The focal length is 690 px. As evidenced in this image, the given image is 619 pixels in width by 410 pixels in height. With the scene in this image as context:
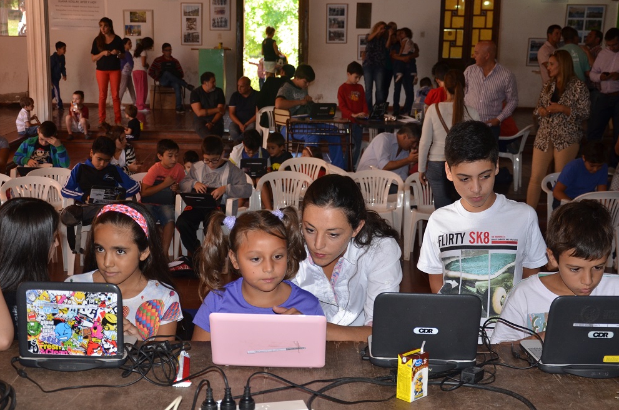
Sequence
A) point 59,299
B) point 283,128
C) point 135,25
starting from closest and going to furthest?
point 59,299 → point 283,128 → point 135,25

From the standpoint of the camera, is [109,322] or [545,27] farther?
[545,27]

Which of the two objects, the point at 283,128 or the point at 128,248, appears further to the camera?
the point at 283,128

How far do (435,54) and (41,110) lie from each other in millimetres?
7974

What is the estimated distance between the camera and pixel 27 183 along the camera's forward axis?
535 centimetres

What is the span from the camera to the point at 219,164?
586cm

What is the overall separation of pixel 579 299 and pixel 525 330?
0.28 m

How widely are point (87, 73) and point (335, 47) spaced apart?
5076 millimetres

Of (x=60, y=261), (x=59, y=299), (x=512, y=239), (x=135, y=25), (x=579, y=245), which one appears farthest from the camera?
(x=135, y=25)

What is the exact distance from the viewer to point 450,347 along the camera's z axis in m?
1.88

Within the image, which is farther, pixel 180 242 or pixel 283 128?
pixel 283 128

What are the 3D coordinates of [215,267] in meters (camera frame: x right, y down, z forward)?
(-0.32, 0.21, 2.36)

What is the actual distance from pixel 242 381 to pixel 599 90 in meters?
8.10

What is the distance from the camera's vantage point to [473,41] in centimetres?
1408

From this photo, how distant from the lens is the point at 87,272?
8.39ft

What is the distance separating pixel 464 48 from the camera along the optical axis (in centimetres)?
1405

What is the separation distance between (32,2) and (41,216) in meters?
7.53

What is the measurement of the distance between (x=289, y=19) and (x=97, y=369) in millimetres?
12763

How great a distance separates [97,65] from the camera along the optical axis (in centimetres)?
1101

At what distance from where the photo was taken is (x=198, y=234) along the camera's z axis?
5721 mm

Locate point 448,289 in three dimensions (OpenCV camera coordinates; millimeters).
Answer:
(517, 312, 2603)

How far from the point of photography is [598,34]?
10.3 m

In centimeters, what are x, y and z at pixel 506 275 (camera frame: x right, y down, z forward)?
(72, 26, 256)
